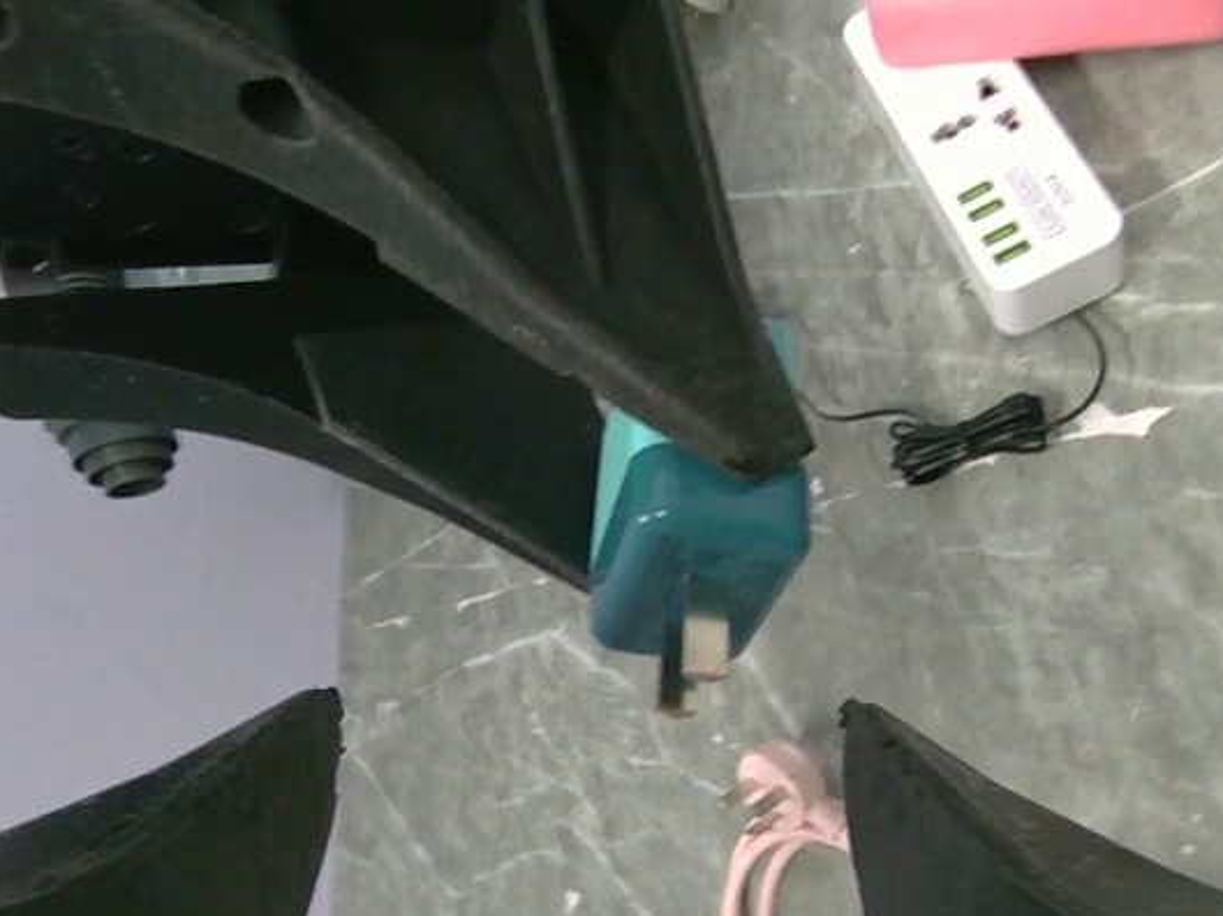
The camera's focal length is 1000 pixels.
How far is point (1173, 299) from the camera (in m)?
0.353
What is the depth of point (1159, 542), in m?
0.347
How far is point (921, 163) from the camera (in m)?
0.384
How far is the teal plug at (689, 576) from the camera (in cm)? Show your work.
Physical size ≈ 2.8 cm
Endpoints: (594, 547), (773, 602)
Apparent size = sqrt((773 - 594)^2 + (602 - 547)^2) = 187 px
Distance from the camera = focal length * physical size / apparent size = 1000 * 2.8 / 187 = 15.0 cm
